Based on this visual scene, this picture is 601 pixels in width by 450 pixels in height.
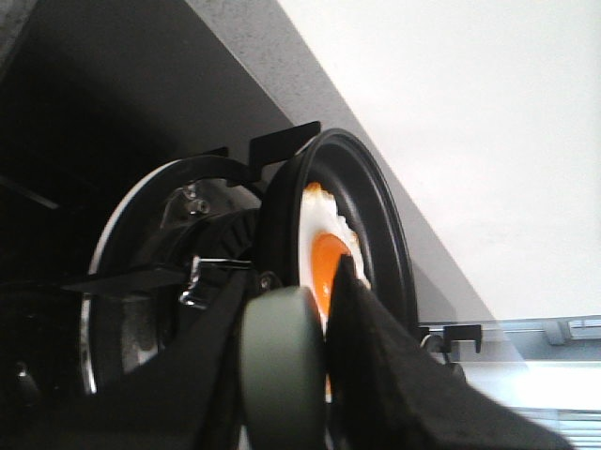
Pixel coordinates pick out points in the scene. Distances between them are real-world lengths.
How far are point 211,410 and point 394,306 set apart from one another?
0.247m

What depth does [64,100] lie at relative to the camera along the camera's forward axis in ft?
0.673

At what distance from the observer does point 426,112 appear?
0.495m

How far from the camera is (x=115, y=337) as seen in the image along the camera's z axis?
0.192 metres

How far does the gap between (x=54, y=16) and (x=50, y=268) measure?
0.113m

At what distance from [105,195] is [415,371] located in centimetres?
18.1

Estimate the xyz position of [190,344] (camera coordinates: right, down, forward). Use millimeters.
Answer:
(-19, 24, 80)

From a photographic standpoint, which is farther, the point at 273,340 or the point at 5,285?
the point at 5,285

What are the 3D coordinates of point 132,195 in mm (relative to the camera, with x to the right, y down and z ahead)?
(-76, -4, 209)

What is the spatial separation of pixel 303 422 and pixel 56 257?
14.2 cm

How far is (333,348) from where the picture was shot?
0.114 m

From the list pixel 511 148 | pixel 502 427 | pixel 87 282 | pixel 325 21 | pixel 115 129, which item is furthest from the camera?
pixel 511 148

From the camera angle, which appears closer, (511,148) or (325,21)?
(325,21)

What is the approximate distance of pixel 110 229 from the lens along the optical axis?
194 mm

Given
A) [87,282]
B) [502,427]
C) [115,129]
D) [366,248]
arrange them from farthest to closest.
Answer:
[366,248] → [115,129] → [87,282] → [502,427]

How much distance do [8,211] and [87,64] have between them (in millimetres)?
82

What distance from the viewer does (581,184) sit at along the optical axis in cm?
58.9

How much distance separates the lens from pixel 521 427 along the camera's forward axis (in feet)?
0.201

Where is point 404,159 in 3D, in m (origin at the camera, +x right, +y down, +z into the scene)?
(0.130, -0.056, 0.583)

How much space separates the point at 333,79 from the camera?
468mm

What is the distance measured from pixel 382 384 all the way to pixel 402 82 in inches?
16.62

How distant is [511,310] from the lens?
1.089 metres

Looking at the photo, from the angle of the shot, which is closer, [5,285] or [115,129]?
[5,285]
